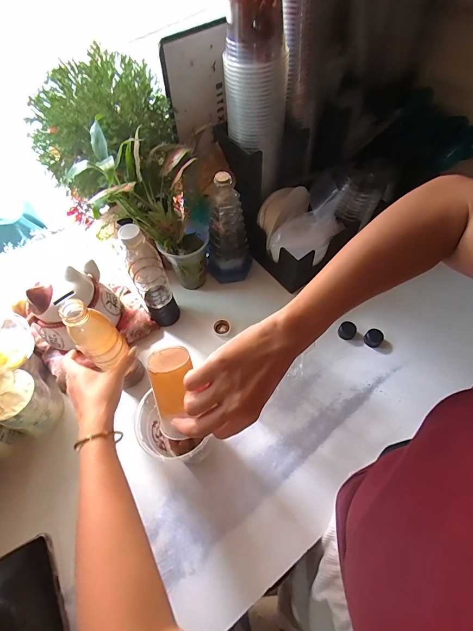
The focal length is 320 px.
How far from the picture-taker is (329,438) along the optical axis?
0.490m

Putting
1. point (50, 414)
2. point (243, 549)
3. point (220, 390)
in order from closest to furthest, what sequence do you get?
point (220, 390) → point (243, 549) → point (50, 414)

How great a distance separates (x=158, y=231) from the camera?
1.795 ft

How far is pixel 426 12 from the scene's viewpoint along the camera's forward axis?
0.557m

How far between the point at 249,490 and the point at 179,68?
24.89 inches

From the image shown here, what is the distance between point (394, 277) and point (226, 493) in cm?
37.1

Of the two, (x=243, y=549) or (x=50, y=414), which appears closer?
(x=243, y=549)

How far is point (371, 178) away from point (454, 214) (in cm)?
34.9

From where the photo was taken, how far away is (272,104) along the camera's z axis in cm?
47.1

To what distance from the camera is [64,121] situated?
0.457m

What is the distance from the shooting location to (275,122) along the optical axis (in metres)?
0.497

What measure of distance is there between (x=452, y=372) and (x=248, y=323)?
0.369 meters

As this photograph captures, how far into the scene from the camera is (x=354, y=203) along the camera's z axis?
56.8cm

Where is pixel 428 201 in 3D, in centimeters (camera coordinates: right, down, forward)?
(17.7, -10.5, 29.2)

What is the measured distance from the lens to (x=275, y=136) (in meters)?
0.515

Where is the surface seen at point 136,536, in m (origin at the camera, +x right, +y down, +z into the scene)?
(-0.089, 0.197, 0.281)

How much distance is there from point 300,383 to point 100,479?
0.343 meters

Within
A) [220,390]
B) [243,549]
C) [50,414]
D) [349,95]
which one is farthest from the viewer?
[349,95]

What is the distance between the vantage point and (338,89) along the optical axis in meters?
0.552

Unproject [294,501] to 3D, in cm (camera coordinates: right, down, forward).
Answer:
(8.2, 26.4, 44.7)

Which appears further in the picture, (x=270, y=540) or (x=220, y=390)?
(x=270, y=540)

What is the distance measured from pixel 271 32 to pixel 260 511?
2.106 feet
